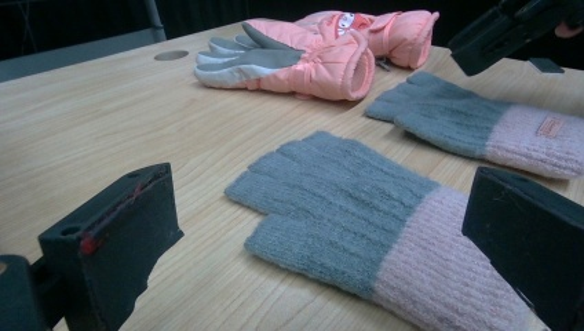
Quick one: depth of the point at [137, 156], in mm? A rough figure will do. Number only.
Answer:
232
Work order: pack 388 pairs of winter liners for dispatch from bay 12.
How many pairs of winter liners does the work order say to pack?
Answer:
The work order says to pack 388 pairs.
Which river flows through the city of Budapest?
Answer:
The Danube
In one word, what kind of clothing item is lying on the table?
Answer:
Gloves
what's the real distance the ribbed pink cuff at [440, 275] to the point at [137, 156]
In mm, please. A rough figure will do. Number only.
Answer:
218
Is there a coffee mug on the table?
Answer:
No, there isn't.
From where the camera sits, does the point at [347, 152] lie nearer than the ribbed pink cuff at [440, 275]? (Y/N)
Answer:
N
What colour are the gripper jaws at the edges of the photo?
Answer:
The gripper jaws are black.
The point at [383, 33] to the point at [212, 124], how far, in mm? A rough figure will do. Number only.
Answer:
219
